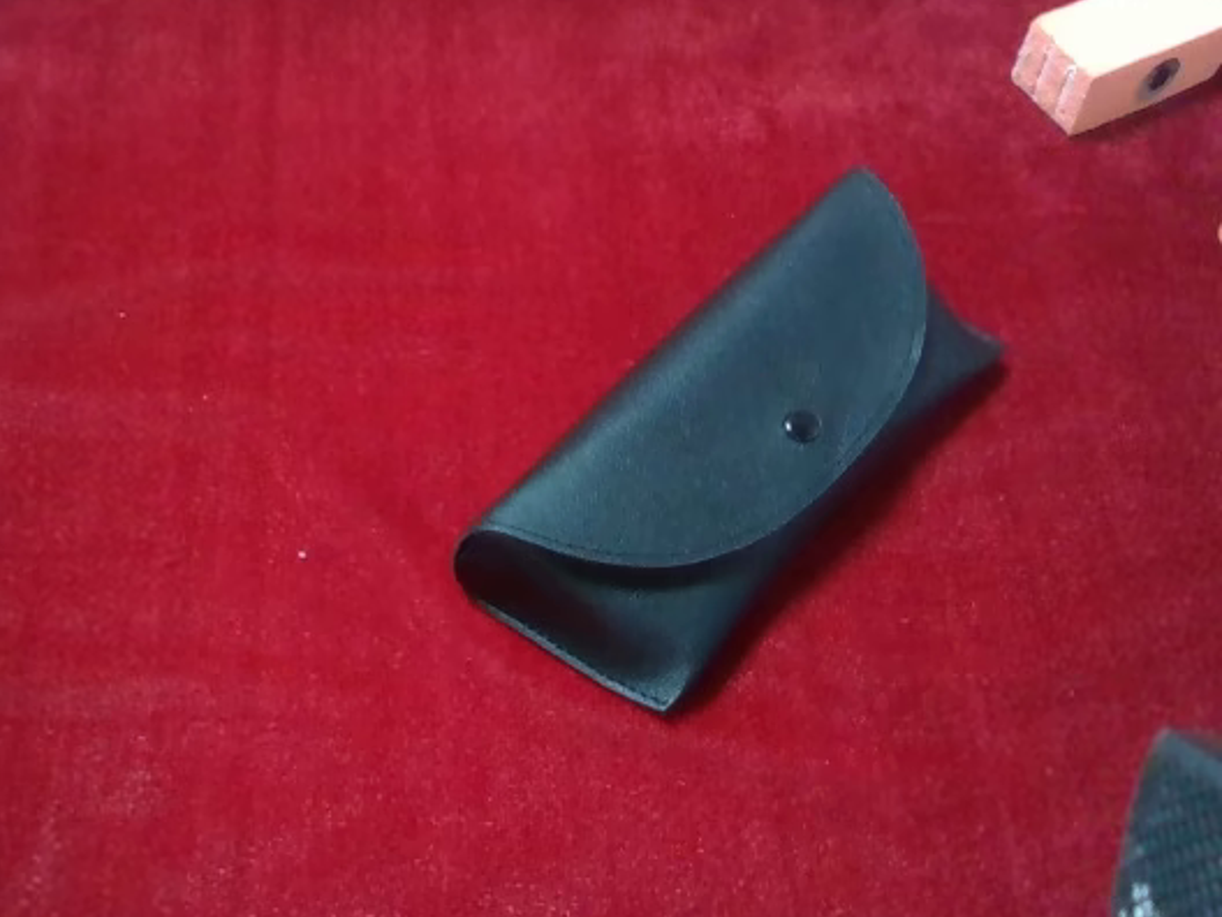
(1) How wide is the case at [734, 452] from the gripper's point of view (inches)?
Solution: 2.6 inches
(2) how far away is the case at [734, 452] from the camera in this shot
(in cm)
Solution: 38.1 centimetres
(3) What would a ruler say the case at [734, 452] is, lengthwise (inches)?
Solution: 6.1 inches
